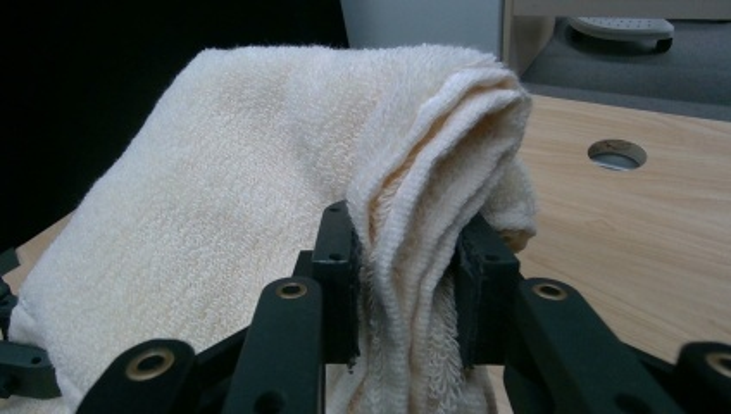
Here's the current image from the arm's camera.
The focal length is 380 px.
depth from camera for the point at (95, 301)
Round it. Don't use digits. eleven centimetres
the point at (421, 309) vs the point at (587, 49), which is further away the point at (587, 49)
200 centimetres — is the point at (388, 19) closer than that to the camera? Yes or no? yes
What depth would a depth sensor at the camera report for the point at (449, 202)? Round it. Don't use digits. eight centimetres
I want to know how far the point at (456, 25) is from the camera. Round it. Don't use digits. one hundred thirty-six centimetres
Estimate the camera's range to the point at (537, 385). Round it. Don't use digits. six centimetres
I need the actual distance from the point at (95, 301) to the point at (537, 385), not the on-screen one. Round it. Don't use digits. twelve centimetres
